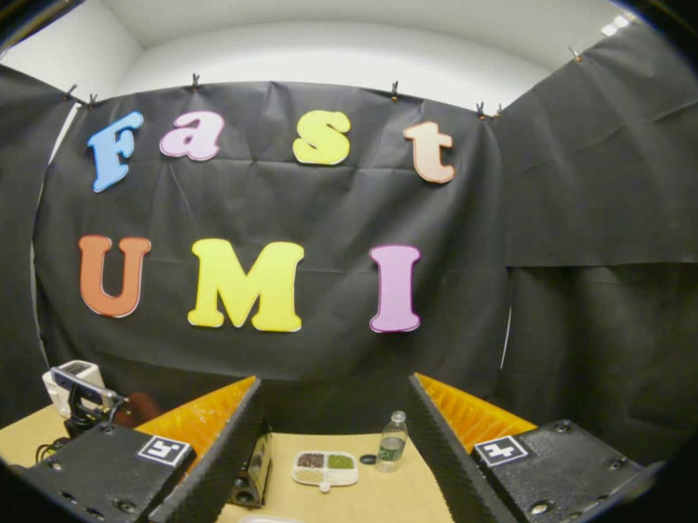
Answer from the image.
Prompt: Which is at less depth: pixel x=470, y=319 or pixel x=542, y=309? Answer in a sentence.
Response: Pixel x=542, y=309 is the nearer one.

Prompt: From pixel x=460, y=195, how far is pixel x=542, y=309? Roughly is fine. Tell me briefly.
Response: Best guess: 54 centimetres.

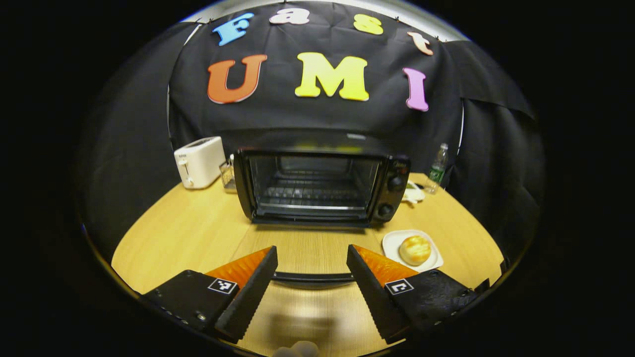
Prompt: Which is at less depth: pixel x=327, y=233 or pixel x=401, y=121? Answer in a sentence.
Response: Pixel x=327, y=233 is the nearer one.

Prompt: From pixel x=412, y=114, how far is pixel x=260, y=213? Roughly is fine. Tell me briefly.
Response: Best guess: 79 centimetres.

